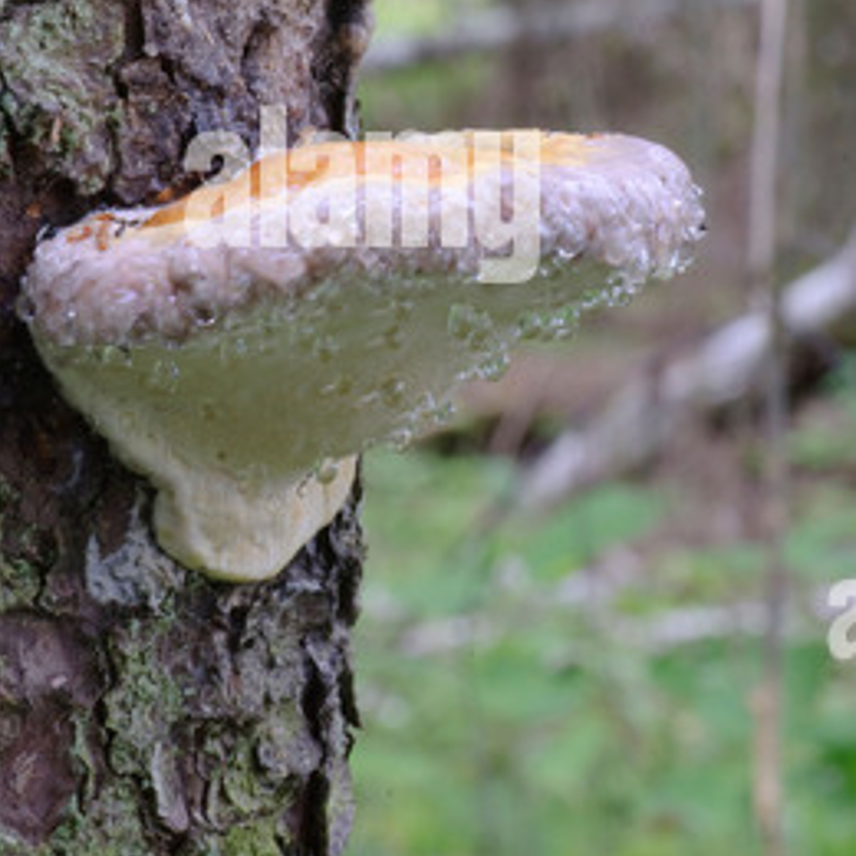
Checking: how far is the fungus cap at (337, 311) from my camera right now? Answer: The fungus cap at (337, 311) sits 17.4 in from the camera.
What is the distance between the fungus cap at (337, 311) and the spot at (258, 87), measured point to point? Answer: distance from the fungus cap at (337, 311) to the spot at (258, 87) is roughly 2.5 in
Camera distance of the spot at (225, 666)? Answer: The spot at (225, 666) appears at a camera distance of 18.9 in.
